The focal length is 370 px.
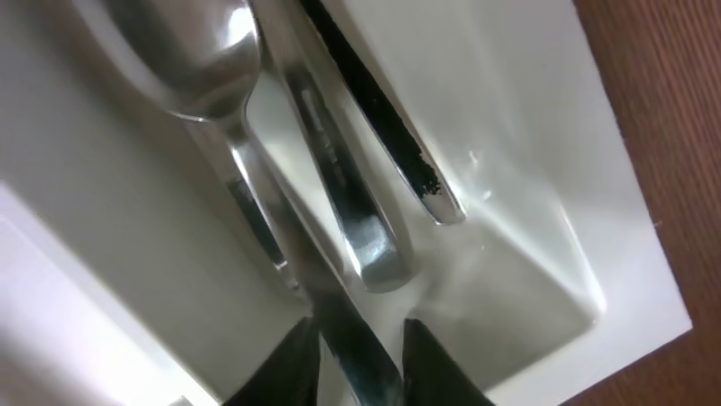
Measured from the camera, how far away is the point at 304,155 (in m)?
0.118

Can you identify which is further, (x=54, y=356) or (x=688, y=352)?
(x=688, y=352)

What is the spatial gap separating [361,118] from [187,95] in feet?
0.173

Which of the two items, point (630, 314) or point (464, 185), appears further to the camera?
point (630, 314)

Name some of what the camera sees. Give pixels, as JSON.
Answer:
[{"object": "metal handle", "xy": [343, 338]}]

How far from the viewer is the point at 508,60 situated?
0.392 ft

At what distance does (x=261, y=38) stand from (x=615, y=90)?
0.123 m

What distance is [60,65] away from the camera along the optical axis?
0.339 feet

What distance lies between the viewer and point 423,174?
126 mm

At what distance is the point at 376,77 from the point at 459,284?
0.264ft

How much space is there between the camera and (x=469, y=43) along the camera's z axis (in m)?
0.116

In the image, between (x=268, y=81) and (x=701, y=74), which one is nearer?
(x=268, y=81)

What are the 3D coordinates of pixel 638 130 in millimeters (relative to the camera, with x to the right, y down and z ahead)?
(105, -27, 135)

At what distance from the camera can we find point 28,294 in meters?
0.122

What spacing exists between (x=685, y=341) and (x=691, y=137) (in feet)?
0.314

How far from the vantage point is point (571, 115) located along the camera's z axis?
5.06 inches

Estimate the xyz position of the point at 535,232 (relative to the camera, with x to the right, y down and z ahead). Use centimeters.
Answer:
(6.8, 1.2, 13.9)

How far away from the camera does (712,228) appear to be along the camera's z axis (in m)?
0.152
